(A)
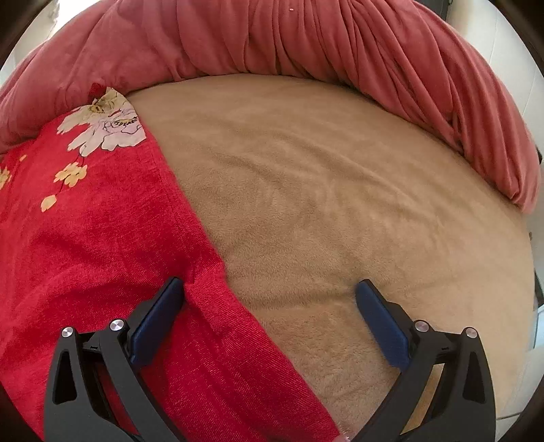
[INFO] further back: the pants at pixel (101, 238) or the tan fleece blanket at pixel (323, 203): The tan fleece blanket.
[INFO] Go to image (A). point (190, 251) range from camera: 3.3 inches.
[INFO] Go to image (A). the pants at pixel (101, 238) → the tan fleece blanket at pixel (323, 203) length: 4.7 inches.
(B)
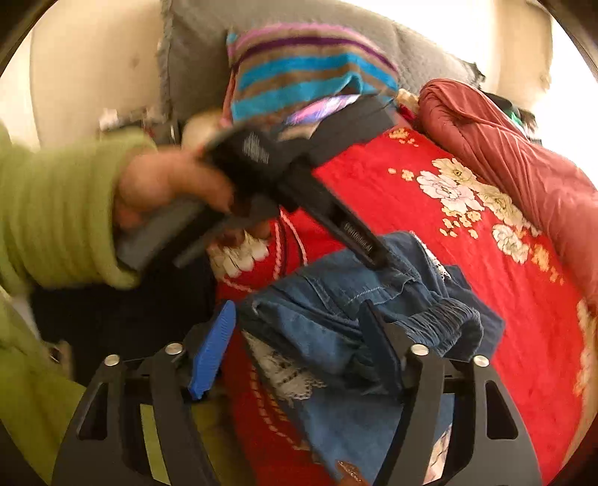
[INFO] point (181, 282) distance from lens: 8.2 inches.
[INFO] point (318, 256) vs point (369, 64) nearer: Point (318, 256).
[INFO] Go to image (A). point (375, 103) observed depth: 10.3 inches.
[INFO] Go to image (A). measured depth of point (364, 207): 4.6 inches.
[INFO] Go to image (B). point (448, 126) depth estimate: 23.3 inches.
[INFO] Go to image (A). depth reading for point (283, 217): 4.2 inches.
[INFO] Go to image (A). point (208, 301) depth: 2.8 inches.
